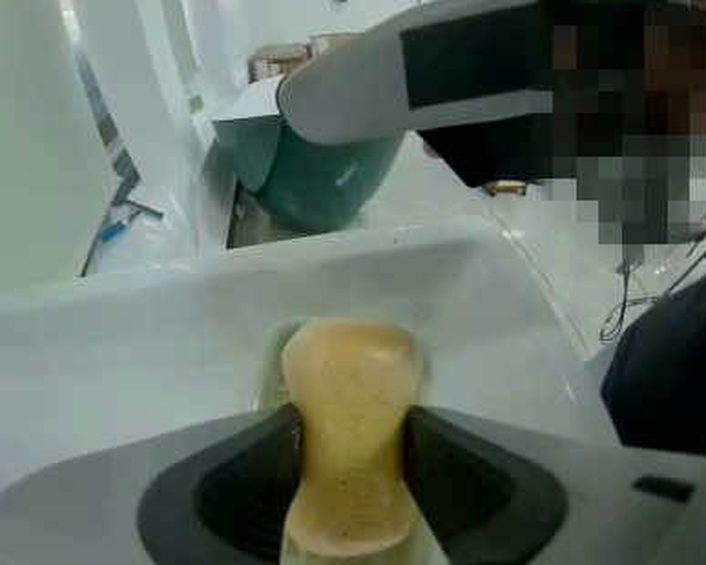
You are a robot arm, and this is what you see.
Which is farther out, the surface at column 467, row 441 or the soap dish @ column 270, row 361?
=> soap dish @ column 270, row 361
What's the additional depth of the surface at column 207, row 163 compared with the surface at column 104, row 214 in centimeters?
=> 29.9
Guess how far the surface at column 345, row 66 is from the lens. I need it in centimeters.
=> 6.1
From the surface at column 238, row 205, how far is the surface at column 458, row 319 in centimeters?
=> 155.7
